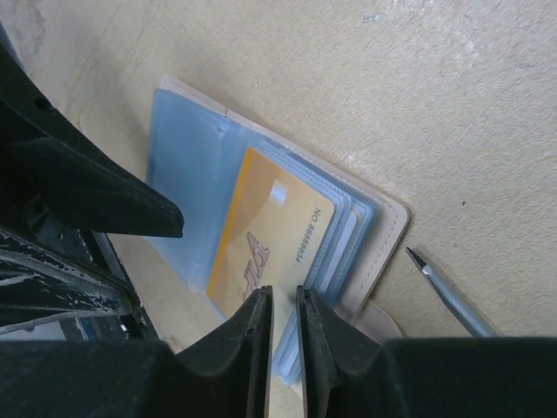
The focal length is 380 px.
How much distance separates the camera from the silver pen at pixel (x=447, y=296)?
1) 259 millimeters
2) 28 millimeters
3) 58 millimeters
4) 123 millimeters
4) 123 millimeters
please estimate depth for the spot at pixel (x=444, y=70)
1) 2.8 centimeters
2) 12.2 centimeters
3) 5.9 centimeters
2) 12.2 centimeters
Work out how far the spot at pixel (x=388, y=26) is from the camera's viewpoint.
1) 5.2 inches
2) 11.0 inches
1) 5.2 inches
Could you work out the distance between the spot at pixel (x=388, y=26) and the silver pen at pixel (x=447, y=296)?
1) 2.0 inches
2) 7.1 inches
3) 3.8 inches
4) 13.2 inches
3) 3.8 inches
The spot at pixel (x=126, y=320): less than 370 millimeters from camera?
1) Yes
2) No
1) Yes
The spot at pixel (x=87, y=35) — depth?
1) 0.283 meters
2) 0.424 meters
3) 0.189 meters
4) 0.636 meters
1) 0.283 meters
